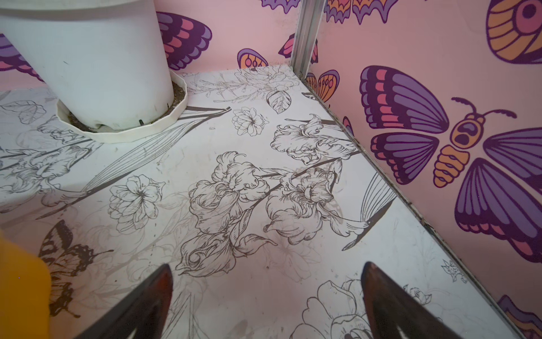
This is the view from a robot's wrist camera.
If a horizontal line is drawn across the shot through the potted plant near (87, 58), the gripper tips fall below it.
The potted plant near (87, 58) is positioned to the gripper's left.
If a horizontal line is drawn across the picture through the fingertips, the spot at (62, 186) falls above it.
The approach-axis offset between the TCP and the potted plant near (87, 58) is 14.9 cm.
